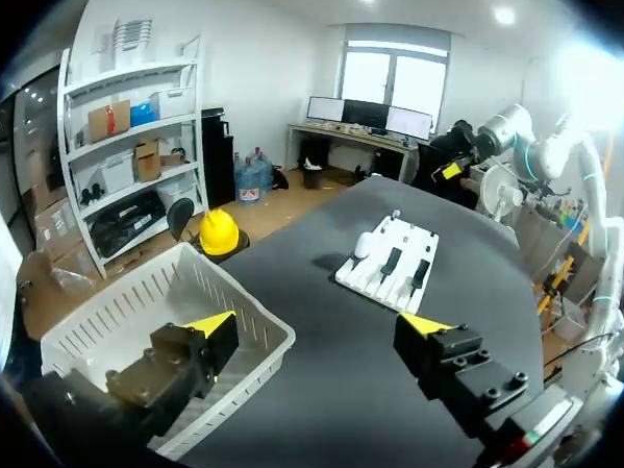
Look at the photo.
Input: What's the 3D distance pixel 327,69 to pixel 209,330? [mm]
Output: 3691 millimeters
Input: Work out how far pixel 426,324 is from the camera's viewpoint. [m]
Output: 0.08 meters
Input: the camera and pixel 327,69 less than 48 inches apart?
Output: no
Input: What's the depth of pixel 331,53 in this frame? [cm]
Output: 255 centimeters
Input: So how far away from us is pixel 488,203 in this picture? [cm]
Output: 101 centimeters
